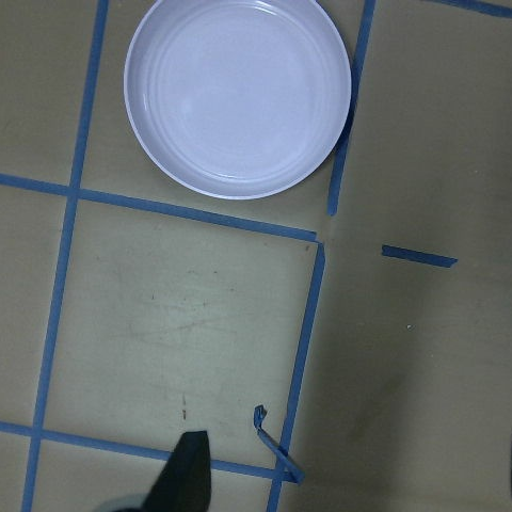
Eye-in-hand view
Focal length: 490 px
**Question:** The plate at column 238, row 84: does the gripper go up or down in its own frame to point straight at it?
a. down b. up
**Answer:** b

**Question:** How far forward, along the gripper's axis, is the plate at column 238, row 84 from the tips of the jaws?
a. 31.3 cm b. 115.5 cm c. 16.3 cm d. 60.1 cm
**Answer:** a

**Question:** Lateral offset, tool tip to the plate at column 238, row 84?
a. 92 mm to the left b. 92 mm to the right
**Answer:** a

